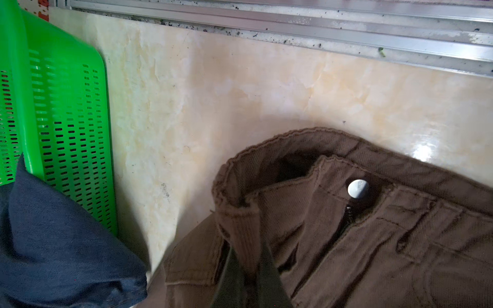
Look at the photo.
Quick one: is the button under 3 centimetres wide?

yes

Depth of the button from the viewer (cm)? Round it. Write numbers in words.

fifteen centimetres

